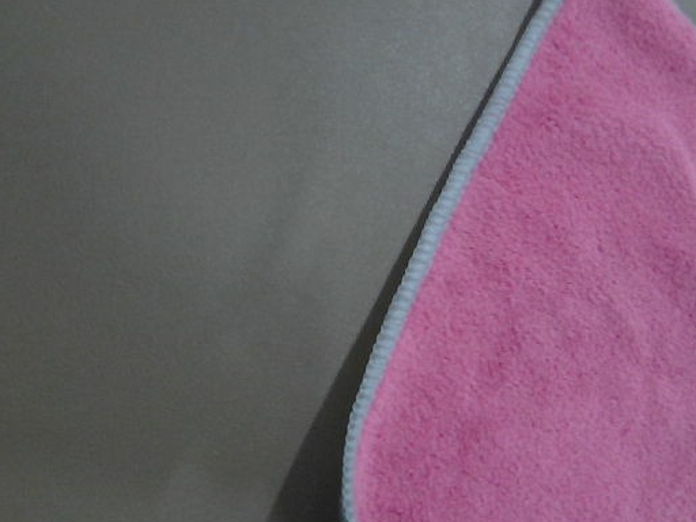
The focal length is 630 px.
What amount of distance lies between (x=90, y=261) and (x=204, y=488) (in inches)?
2.51

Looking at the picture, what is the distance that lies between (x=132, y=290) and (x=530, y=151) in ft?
0.420

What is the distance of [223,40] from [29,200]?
64 millimetres

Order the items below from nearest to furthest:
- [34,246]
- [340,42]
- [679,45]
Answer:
1. [34,246]
2. [340,42]
3. [679,45]

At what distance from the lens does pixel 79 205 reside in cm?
14.7

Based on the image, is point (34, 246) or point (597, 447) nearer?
point (34, 246)

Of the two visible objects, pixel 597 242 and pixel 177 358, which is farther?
pixel 597 242

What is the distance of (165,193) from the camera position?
0.511 ft

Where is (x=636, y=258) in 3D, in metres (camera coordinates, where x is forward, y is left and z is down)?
(0.219, -0.097, -0.001)

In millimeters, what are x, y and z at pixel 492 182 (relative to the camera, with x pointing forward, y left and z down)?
(196, -44, -24)

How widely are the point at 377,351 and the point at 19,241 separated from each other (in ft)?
0.315

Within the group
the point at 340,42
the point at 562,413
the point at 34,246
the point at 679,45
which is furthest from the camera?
the point at 679,45

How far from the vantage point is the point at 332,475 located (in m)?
0.173

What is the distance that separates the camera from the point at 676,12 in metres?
0.233

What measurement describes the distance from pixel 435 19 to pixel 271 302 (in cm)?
9.9

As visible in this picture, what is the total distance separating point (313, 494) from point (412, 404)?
37 mm

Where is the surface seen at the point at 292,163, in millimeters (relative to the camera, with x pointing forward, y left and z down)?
(171, 15, -26)

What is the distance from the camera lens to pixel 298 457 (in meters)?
0.169

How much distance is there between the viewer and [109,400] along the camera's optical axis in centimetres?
14.9

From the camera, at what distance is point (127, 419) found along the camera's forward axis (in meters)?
0.151

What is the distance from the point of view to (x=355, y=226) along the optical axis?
178 mm

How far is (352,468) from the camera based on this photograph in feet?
0.563

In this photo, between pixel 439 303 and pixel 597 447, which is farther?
pixel 597 447
